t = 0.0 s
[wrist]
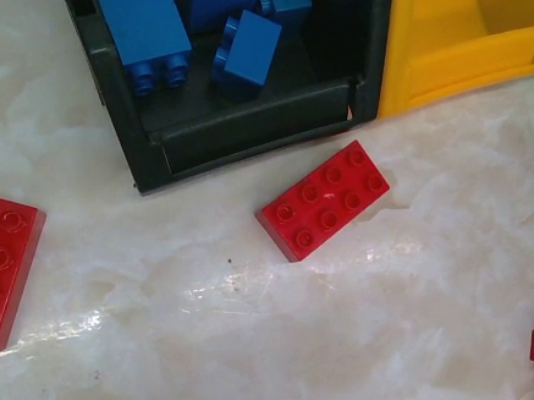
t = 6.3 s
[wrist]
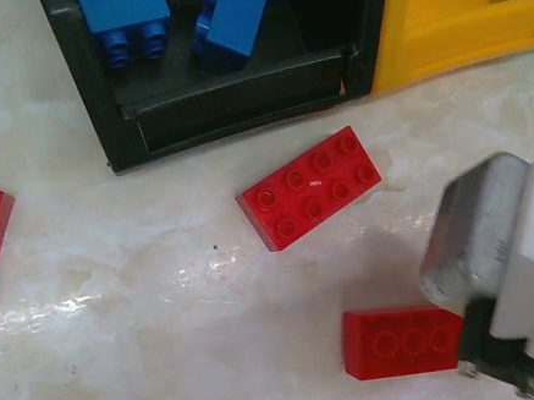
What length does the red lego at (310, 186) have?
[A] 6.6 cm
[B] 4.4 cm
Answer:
[A] 6.6 cm
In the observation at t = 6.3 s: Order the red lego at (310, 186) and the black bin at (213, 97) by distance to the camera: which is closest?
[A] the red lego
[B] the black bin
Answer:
[B] the black bin
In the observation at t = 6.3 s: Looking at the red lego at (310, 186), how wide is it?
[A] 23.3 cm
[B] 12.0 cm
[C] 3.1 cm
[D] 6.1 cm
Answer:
[C] 3.1 cm
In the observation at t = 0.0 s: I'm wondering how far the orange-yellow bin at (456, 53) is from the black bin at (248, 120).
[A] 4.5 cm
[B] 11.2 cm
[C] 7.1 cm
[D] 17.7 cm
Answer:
[B] 11.2 cm
